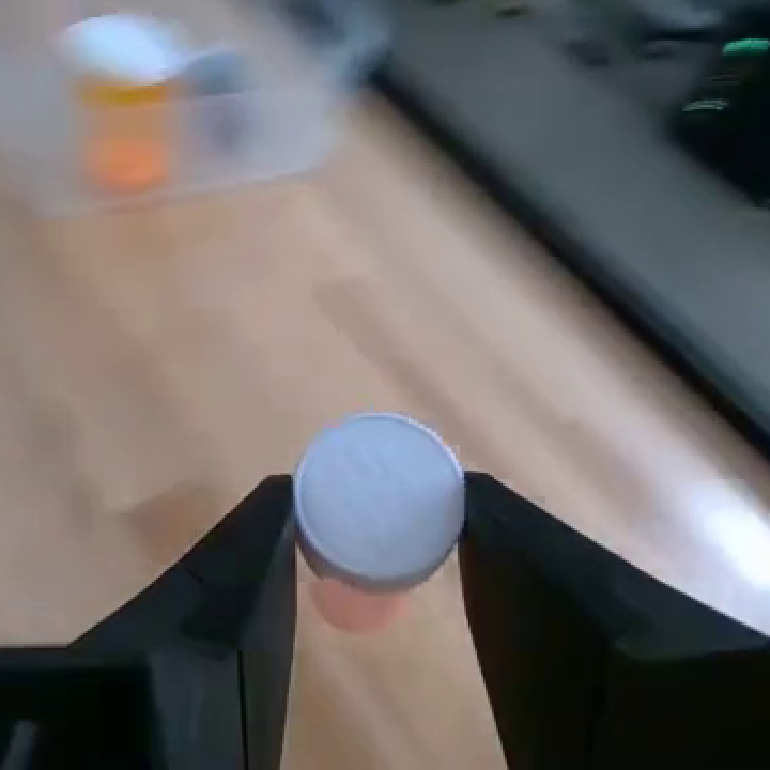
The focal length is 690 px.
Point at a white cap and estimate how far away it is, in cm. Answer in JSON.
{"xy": [379, 471], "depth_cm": 10.2}
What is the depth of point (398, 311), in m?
0.331
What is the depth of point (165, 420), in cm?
26.4
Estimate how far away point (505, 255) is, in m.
0.376
